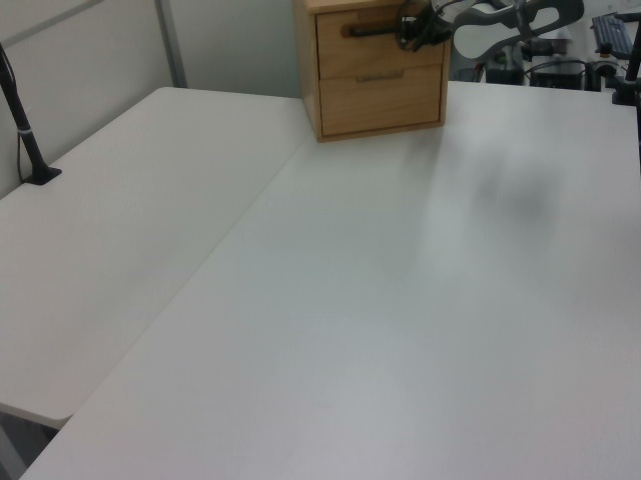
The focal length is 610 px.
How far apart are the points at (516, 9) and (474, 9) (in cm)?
10.4
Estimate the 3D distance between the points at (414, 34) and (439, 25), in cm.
8.6
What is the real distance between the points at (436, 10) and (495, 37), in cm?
20.0
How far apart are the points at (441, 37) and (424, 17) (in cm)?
10.4
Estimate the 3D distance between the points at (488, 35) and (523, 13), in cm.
7.7
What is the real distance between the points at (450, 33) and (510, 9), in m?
0.314
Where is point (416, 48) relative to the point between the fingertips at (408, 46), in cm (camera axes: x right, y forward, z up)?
1.8, -0.7, -0.7
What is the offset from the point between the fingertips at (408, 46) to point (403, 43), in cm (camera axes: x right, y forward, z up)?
-1.5, -2.6, -0.1
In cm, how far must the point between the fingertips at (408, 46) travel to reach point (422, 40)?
4.2
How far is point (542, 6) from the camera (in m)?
1.022
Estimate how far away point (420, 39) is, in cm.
142.5
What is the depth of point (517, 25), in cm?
106.7
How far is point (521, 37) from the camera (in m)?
1.080
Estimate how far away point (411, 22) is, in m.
1.339
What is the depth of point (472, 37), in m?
1.128
